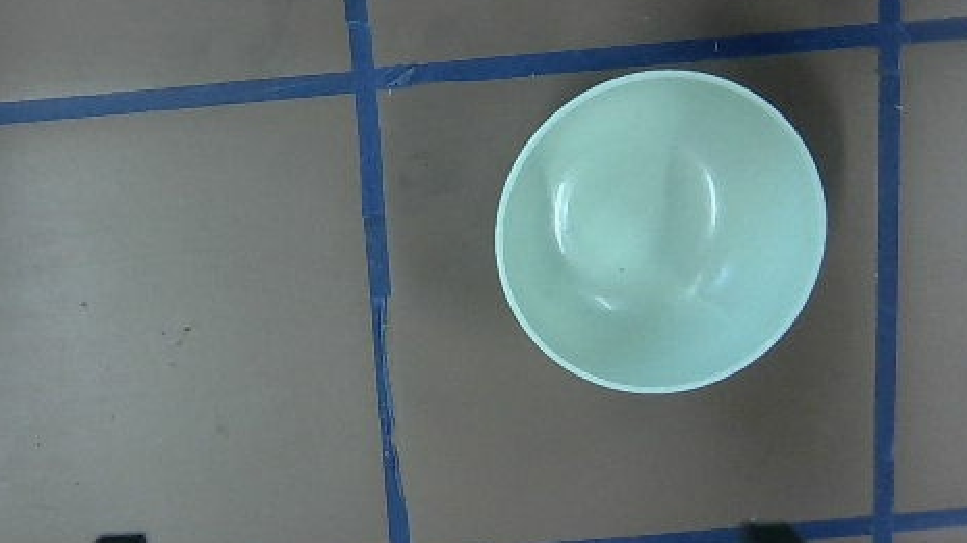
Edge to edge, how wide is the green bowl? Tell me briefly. Looks like 134 millimeters.
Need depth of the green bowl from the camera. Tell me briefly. 448 millimeters or so.
